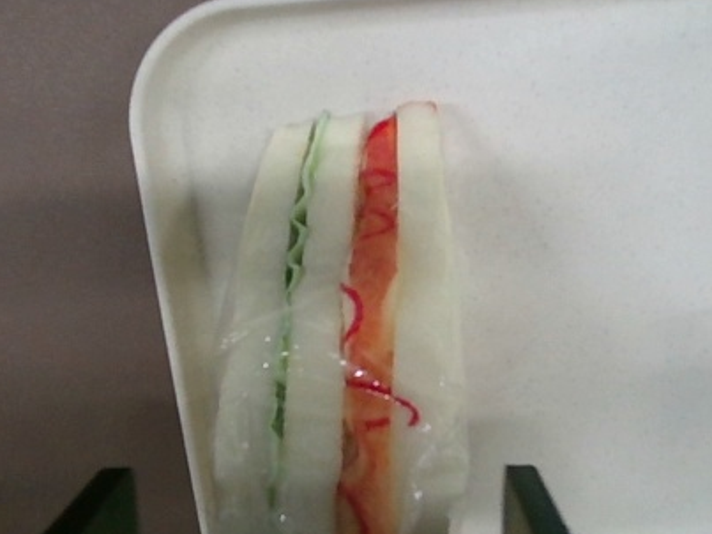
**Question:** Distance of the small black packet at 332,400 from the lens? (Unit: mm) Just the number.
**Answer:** No small black packet visible.

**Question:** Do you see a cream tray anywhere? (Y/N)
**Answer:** Y.

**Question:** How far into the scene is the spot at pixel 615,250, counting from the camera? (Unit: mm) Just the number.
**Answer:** 192

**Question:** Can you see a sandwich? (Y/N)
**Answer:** Y.

